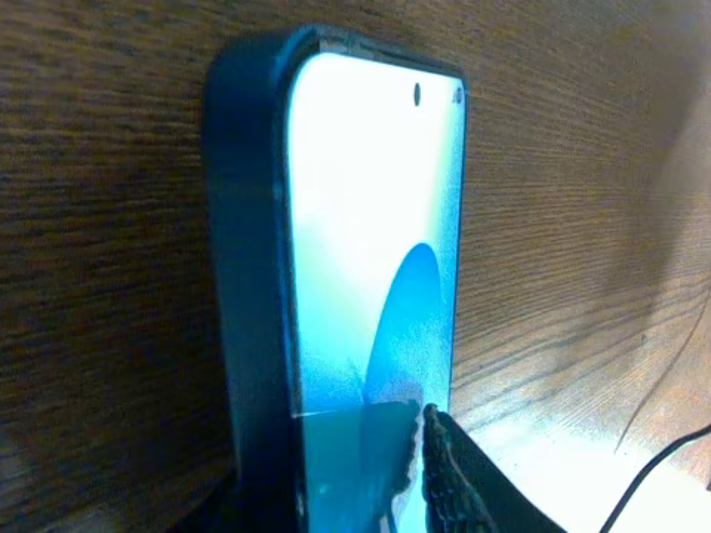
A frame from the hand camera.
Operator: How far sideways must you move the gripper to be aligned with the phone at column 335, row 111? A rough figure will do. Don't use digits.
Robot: left by three millimetres
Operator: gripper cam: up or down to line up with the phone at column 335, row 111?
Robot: up
